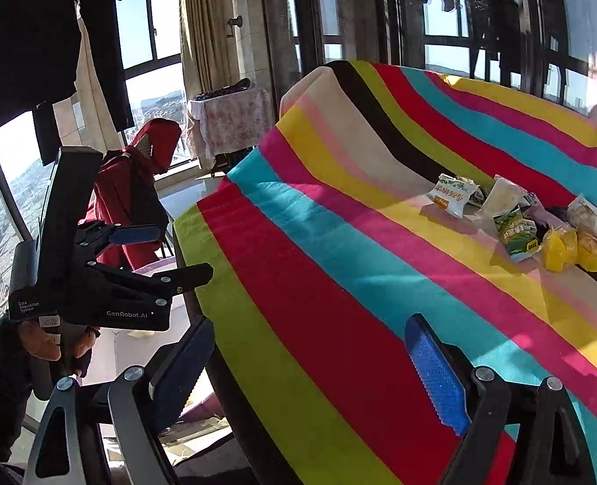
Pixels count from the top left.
What's the depth to the multicoloured striped tablecloth near 353,306?
Answer: 20.2 cm.
Need to know the nearer one: pixel 309,459 or pixel 467,214.
Answer: Pixel 309,459.
Assess if pixel 514,315 is at a larger distance from the camera than pixel 315,54.
Answer: No.
